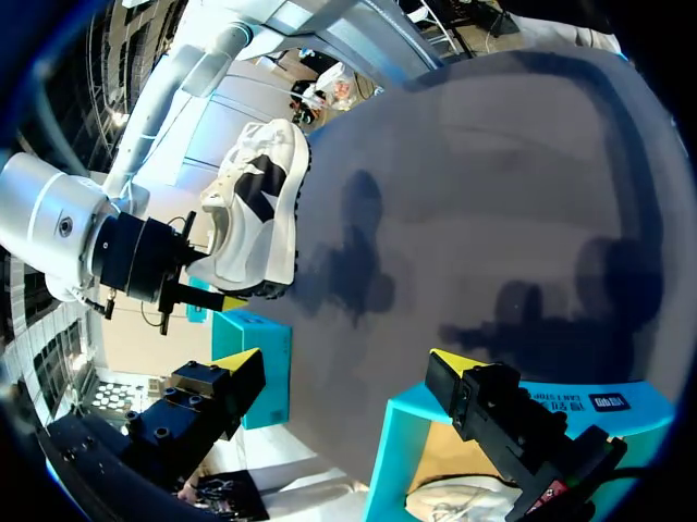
I want to know how far point column 286, row 188 is from the camera. (in cm) Just the number.
27.3
Is the distance from the camera to the hanging shoe @ column 255, row 213 greater than the distance to point column 190, row 337?
no
Depth reading at the box @ column 396, row 457 (cm)? Just the number.
21.7
checking depth order, point column 330, row 459 or point column 399, row 411 nearer the camera?
point column 399, row 411
